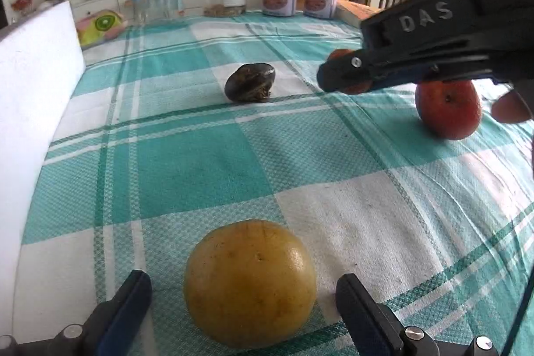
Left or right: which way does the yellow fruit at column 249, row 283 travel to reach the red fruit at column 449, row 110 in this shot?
right
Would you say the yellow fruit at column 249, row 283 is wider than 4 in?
No.
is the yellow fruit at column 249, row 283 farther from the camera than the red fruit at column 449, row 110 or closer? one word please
closer
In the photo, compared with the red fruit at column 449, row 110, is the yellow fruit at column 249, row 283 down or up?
down
